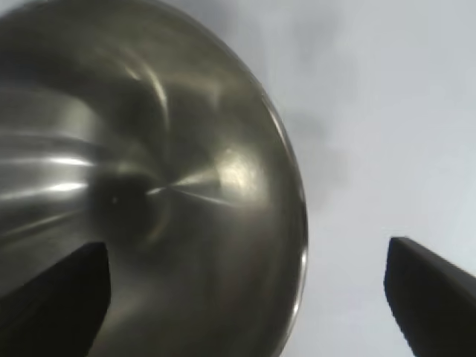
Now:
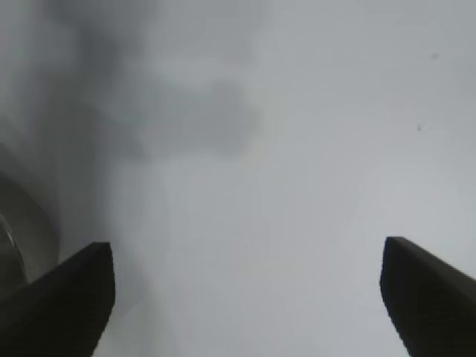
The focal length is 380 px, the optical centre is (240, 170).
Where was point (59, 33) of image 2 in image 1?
out of view
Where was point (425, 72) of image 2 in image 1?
out of view
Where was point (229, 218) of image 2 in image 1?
[413, 201]
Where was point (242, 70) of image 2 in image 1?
out of view
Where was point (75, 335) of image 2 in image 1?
on the gripper
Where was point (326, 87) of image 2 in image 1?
out of view
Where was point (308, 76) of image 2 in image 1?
out of view
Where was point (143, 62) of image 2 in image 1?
out of view
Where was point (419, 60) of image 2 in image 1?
out of view
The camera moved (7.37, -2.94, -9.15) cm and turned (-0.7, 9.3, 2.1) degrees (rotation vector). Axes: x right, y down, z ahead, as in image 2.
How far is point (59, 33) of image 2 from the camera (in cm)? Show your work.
In image 1: out of view, so can't triangulate
Depth ≈ 33.4 cm
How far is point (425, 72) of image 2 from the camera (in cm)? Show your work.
In image 1: out of view, so can't triangulate
Depth ≈ 30.8 cm
